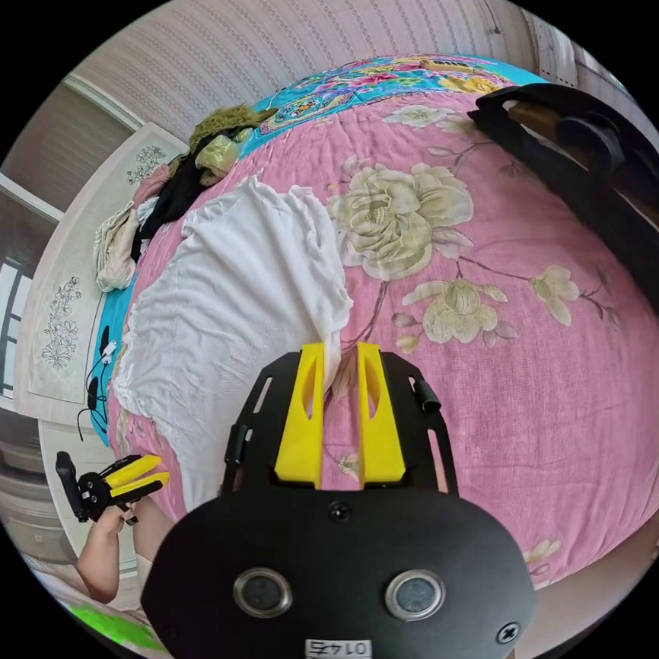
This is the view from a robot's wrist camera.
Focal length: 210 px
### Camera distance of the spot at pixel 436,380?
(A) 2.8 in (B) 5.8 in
B

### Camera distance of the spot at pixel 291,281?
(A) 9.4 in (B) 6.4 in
A

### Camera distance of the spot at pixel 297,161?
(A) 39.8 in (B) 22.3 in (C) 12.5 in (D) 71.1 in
C

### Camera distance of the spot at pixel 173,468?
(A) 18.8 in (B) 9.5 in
B

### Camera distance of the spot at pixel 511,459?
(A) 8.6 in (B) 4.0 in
B

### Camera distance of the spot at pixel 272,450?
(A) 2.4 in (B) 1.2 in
A

